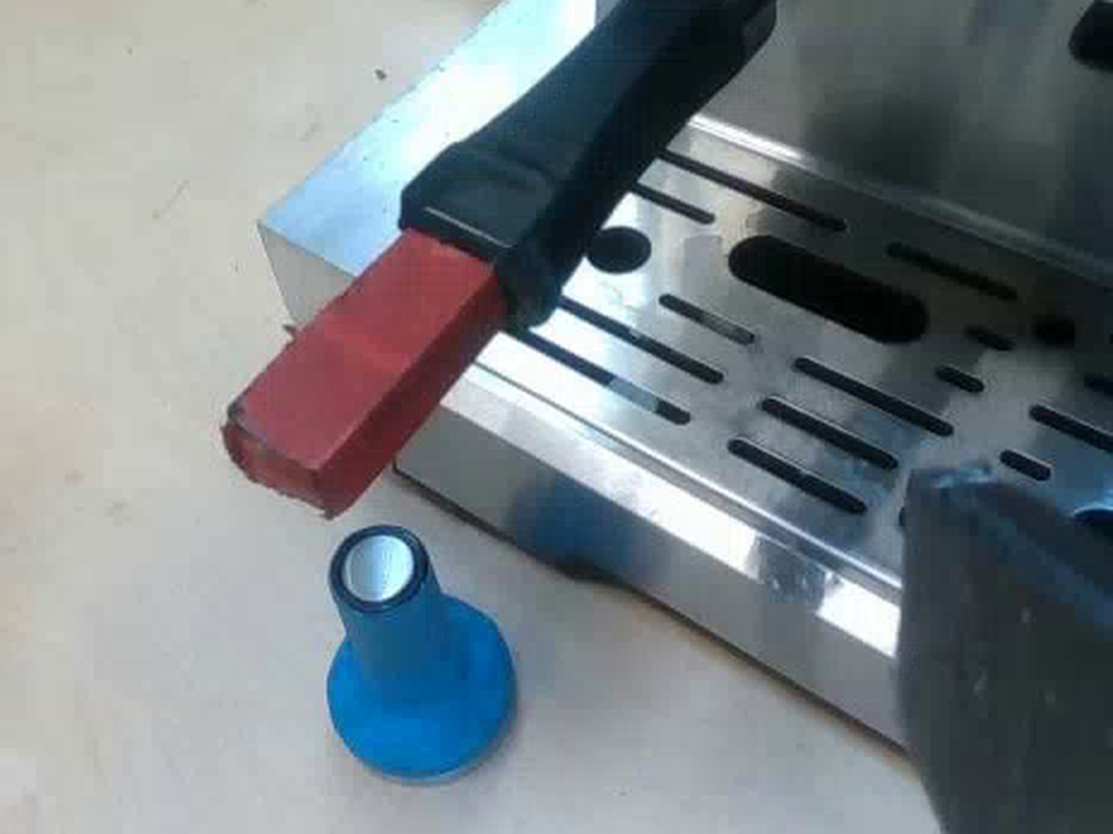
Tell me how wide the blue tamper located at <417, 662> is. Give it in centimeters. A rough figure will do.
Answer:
5
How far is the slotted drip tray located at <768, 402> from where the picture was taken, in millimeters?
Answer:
378
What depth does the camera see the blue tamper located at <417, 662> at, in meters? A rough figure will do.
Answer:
0.36
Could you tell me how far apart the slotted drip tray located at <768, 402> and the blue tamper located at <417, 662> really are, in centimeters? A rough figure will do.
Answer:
11
